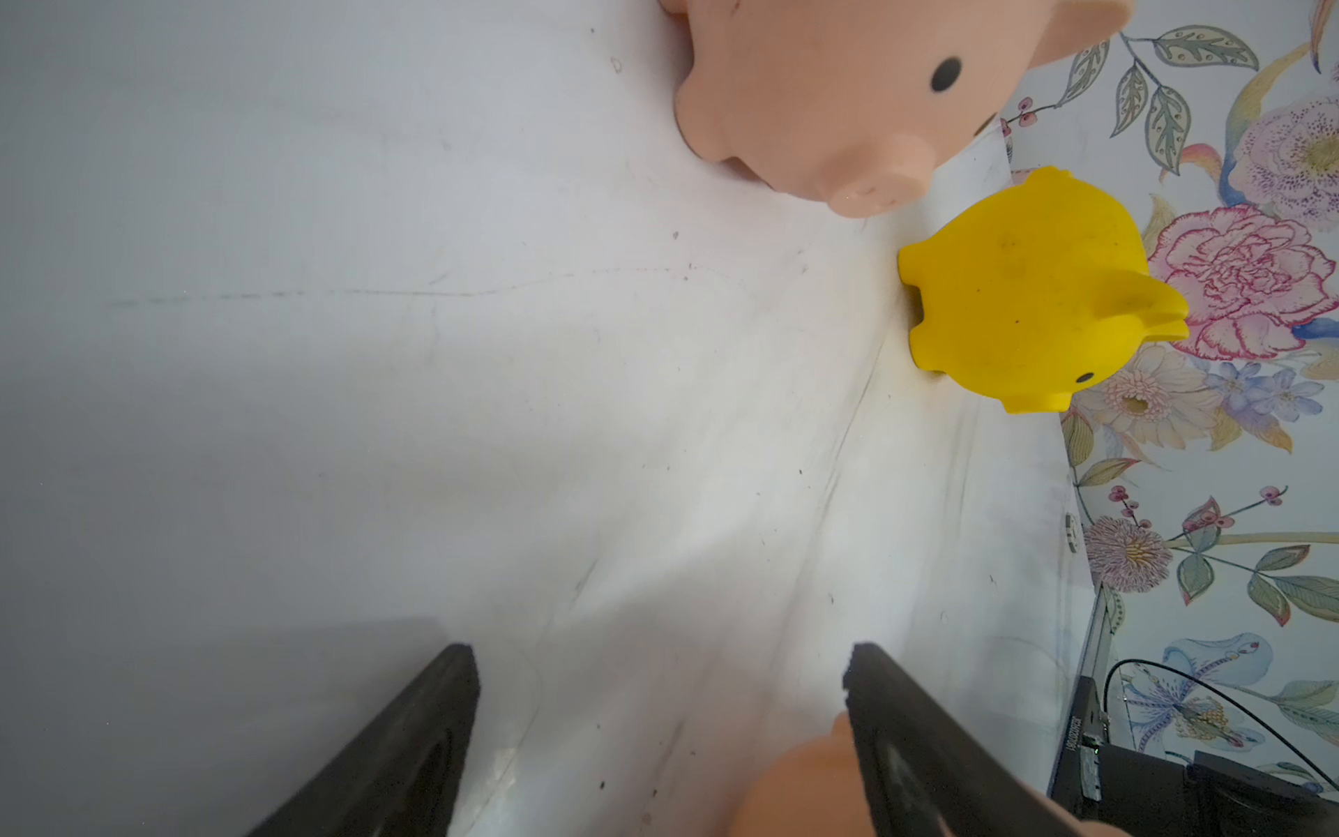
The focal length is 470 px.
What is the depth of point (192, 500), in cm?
7.4
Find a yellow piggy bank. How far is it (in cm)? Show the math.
Pixel: (1043, 300)
Edge pixels: (974, 205), (1084, 387)
Size in the image = sqrt((1084 - 974)^2 + (387 - 205)^2) = 213 px
True size: about 10.4 cm
Distance = focal length * true size / size in the image = 470 * 10.4 / 213 = 22.9 cm
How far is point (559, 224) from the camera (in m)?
0.125
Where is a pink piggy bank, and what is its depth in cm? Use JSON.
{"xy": [844, 94], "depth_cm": 12.3}
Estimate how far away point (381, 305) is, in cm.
9.5
